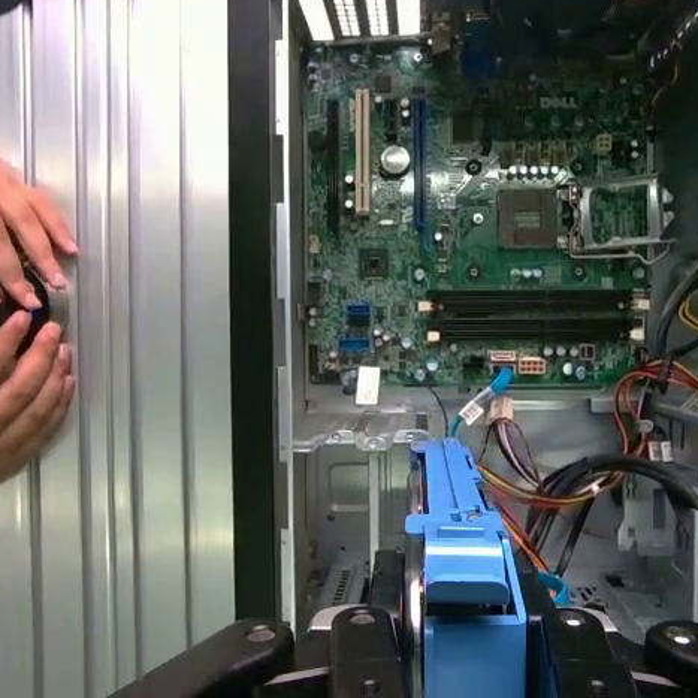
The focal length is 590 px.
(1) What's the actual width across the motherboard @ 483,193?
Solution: 9.8 inches
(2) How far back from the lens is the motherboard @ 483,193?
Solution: 16.7 inches
